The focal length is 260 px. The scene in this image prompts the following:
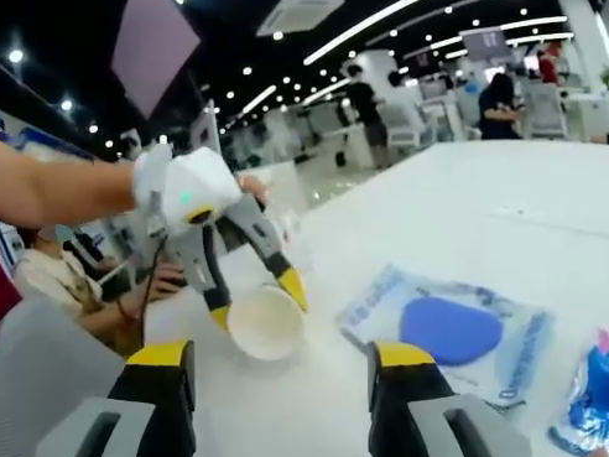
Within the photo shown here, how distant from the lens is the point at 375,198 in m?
0.637

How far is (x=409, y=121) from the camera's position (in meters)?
2.598

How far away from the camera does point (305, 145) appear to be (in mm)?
5066

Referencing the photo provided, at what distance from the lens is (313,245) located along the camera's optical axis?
505 mm

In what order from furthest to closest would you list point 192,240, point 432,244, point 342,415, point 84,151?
point 84,151 > point 432,244 > point 192,240 > point 342,415

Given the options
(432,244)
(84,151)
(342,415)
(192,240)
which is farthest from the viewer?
(84,151)

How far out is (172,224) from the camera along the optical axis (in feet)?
0.641

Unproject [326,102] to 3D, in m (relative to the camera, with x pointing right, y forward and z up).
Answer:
(0.474, 4.801, 2.501)

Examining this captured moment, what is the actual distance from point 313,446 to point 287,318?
0.119 metres

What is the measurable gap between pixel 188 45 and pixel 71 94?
341.8 cm

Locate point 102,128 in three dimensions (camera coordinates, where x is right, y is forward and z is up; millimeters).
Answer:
(-3592, 3448, 1846)

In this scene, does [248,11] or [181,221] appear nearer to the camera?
[181,221]

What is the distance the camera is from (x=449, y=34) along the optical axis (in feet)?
11.167

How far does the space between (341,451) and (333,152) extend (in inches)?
206.85

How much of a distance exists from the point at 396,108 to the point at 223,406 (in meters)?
3.036

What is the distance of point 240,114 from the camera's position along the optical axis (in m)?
4.681

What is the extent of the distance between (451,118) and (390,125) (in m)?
1.058

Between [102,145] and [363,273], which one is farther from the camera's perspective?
[102,145]

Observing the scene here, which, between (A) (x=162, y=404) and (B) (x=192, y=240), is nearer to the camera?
(A) (x=162, y=404)

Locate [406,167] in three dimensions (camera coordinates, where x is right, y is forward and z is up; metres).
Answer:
(0.338, 0.805, 0.197)

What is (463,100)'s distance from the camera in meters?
2.933

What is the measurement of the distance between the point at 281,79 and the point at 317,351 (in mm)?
5367

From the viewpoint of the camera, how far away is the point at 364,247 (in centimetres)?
43.5
